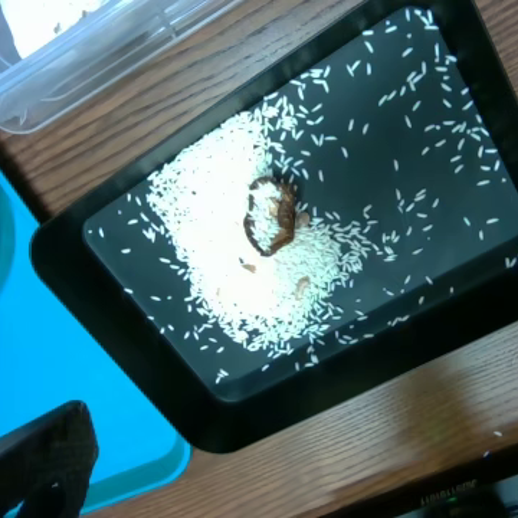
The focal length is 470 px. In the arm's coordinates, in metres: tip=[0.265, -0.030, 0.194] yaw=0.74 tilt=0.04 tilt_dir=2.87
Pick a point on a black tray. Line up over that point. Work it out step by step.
Black tray: at (481, 294)
Where the gripper would land: (324, 186)
Gap right in the picture ≈ 0.101 m
Gap up in the picture ≈ -0.067 m
Picture right, in the arm's axes = (cos(yaw), sin(yaw)) = (cos(0.74), sin(0.74)) = (0.738, 0.674)
Picture up, in the arm's axes = (-sin(yaw), cos(yaw)) = (-0.674, 0.738)
Move = gap right * picture right + gap up * picture up = 0.101 * (0.738, 0.674) + (-0.067) * (-0.674, 0.738) = (0.120, 0.019) m
Target = tip + move = (0.265, -0.030) + (0.120, 0.019) = (0.385, -0.011) m
Length of the move = sqrt(0.120^2 + 0.019^2) = 0.121 m
Lined up before moving (within 0.02 m)? 0.121 >= 0.02, so no
